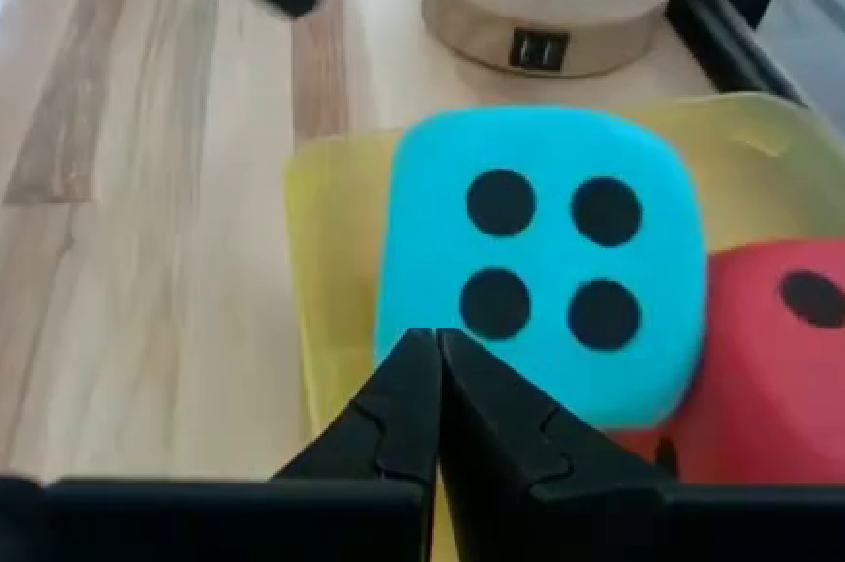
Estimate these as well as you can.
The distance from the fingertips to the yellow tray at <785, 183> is 19.7 centimeters.
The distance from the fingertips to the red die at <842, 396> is 9.6 centimeters.
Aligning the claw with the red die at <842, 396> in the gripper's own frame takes 9.1 centimeters to the right and 2.3 centimeters down.
